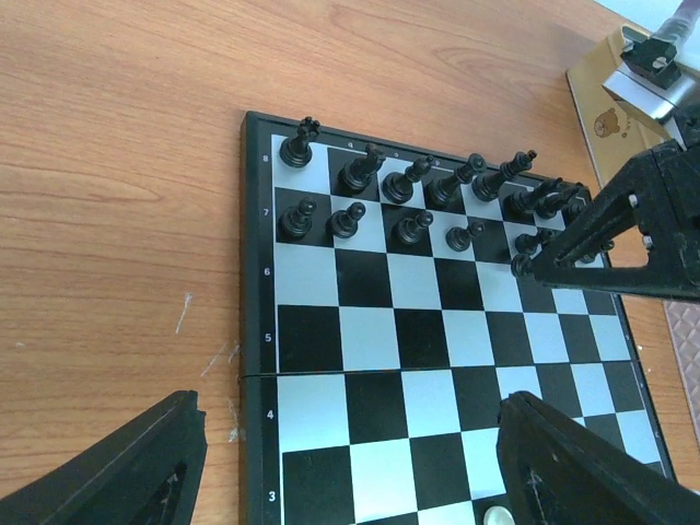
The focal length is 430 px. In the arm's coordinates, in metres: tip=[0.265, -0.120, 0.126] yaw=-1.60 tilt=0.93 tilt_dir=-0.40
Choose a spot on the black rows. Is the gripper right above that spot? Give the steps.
Black rows: pixel (356, 173)
Where the gripper would land: (249, 433)
Error right in the picture ~ 0.044 m
Error up in the picture ~ 0.133 m
Picture right, in the arm's axes = (cos(yaw), sin(yaw)) = (cos(-1.60), sin(-1.60)) = (-0.029, -1.000)
Picture up, in the arm's axes = (-sin(yaw), cos(yaw)) = (1.000, -0.029)
Move = error right * picture right + error up * picture up = 0.044 * (-0.029, -1.000) + 0.133 * (1.000, -0.029) = (0.132, -0.048) m
New position = tip + move = (0.265, -0.120) + (0.132, -0.048) = (0.397, -0.168) m
Distance to move = sqrt(0.132**2 + (-0.048)**2) = 0.140 m
Lined up (within 0.02 m)? 0.140 >= 0.02, so no
